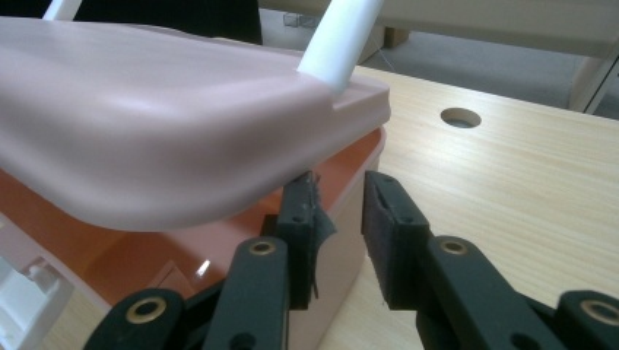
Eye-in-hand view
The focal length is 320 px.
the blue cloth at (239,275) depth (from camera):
blue cloth not visible
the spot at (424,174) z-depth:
333 millimeters
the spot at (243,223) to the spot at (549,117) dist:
401 millimeters
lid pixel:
(146,137)
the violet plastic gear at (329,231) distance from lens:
no violet plastic gear in view
